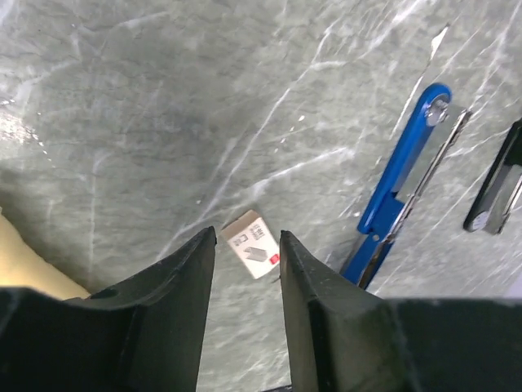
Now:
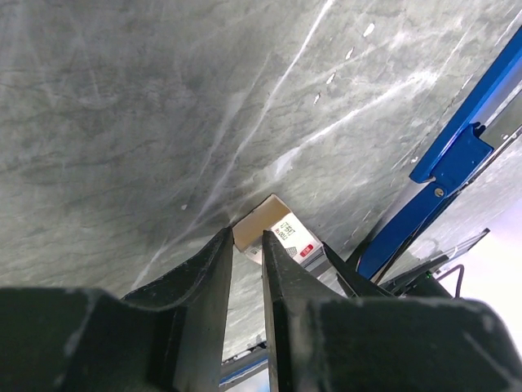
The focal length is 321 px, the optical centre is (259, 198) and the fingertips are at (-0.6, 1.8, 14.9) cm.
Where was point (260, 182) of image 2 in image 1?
[244, 198]
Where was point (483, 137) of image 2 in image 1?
[397, 198]
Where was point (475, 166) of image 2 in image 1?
[395, 216]
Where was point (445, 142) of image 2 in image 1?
[376, 202]
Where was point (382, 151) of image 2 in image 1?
[327, 198]
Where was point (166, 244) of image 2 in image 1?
[184, 228]
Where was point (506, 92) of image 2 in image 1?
[407, 170]
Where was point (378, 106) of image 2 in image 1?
[317, 163]
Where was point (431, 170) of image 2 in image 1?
[371, 222]
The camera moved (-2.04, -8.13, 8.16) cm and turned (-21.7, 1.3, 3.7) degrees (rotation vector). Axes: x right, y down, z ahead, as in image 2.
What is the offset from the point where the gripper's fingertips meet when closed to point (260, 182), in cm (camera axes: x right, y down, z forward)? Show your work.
In image 1: (244, 198)
Lens distortion: small
With the camera's turn undone = (244, 198) rotated by (21.7, -1.3, -3.7) degrees = (231, 72)
Shift in y = 72 - 182 = -110 px
Pixels from centre = 72 - 198 = -126 px
Depth = (focal length × move down - pixels from centre × move ahead) / shift = (321 × (-8.13) - (-126) × 8.16) / (-110) = (-2609.73 - (-1028.16)) / (-110) = -1581.57 / (-110) = 14.4 cm
Right of the camera = (x - centre x) × depth / focal length = (260 - 259) × 14.4 / 321 = 0.0 cm
Down from the camera = (y - centre y) × depth / focal length = (182 - 198) × 14.4 / 321 = -0.7 cm
Offset = (right, down, depth) - fingertips = (0.0, -0.7, 14.4) - (-0.6, 1.8, 14.9) = (0.6, -2.5, -0.5) cm
If I closed now, would that point be between the fingertips? no
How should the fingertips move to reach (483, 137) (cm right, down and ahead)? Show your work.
In image 1: (397, 198)
Lens distortion: small
With the camera's turn undone = (397, 198) rotated by (21.7, -1.3, -3.7) degrees = (395, 61)
Shift in x = 395 - 483 = -88 px
Pixels from centre = 395 - 259 = 136 px
Depth = (focal length × move right - pixels from centre × move ahead) / shift = (321 × (-2.04) - 136 × 8.16) / (-88) = (-654.84 - 1109.76) / (-88) = -1764.6 / (-88) = 20.1 cm
Right of the camera = (x - centre x) × depth / focal length = (483 - 259) × 20.1 / 321 = 14.0 cm
Down from the camera = (y - centre y) × depth / focal length = (137 - 198) × 20.1 / 321 = -3.8 cm
Offset = (right, down, depth) - fingertips = (14.0, -3.8, 20.1) - (-0.6, 1.8, 14.9) = (14.6, -5.6, 5.2) cm
If I closed now, would that point be between the fingertips? no
